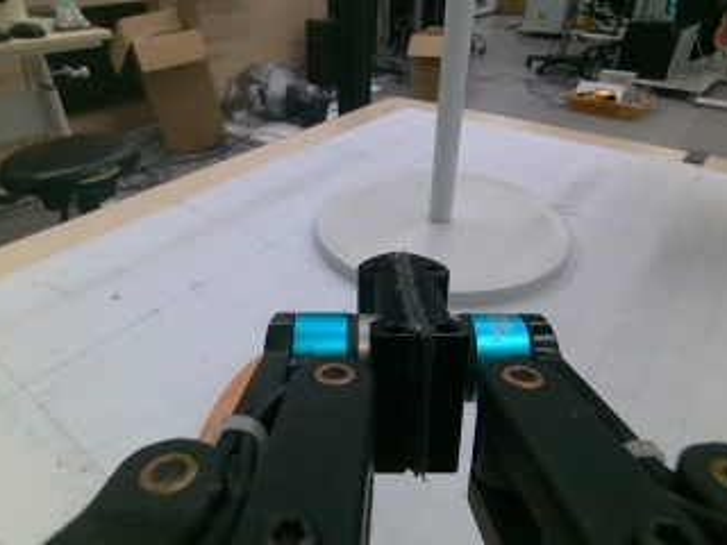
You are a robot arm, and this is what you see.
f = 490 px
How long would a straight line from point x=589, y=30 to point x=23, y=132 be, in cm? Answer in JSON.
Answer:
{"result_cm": 431.1}
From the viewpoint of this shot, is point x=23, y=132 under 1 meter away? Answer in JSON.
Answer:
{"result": false}
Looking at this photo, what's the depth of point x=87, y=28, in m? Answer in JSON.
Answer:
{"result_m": 1.384}
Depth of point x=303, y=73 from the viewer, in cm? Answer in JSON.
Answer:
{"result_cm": 328.5}
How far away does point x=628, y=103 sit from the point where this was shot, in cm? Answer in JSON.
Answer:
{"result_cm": 271.4}
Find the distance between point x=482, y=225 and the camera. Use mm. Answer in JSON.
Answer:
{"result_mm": 408}
